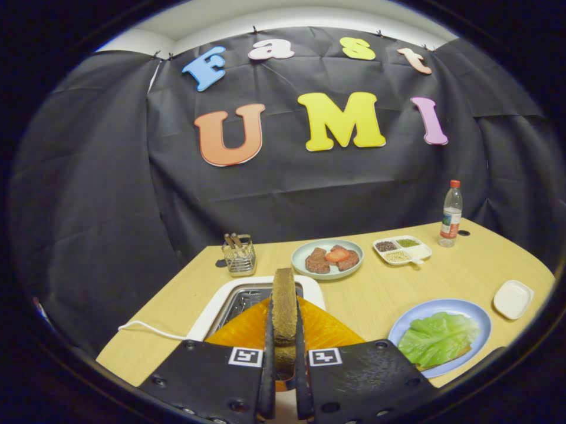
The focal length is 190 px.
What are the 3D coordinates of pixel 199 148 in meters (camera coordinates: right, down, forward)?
(-0.376, -0.328, 0.748)

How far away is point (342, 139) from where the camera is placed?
718 mm

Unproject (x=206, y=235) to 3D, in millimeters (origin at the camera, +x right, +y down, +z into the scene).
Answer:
(-359, 123, 835)

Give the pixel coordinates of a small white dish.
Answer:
[513,298]

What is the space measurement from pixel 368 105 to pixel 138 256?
1.25 meters

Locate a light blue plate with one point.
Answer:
[474, 311]

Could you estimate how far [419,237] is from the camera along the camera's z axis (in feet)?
1.76

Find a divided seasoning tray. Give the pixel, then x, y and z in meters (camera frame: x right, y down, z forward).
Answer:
(401, 249), at (0.351, 0.129, 0.473)

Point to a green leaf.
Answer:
(439, 337)

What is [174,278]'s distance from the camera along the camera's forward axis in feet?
1.61

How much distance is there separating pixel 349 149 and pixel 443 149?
0.54m

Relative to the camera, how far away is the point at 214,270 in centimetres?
53.8

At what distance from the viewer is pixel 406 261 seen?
1.344ft

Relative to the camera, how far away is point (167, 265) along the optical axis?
28.22 inches

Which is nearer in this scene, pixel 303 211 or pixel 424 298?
pixel 424 298

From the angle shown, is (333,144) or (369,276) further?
(333,144)

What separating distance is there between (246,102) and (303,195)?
1.798 feet

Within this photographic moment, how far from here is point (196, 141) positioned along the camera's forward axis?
0.74 metres

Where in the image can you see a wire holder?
(239, 257)

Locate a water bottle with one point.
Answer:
[451,215]

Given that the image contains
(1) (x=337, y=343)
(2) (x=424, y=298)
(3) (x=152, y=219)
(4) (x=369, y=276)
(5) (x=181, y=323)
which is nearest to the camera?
(1) (x=337, y=343)

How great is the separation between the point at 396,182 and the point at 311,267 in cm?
59.2

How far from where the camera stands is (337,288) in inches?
15.43
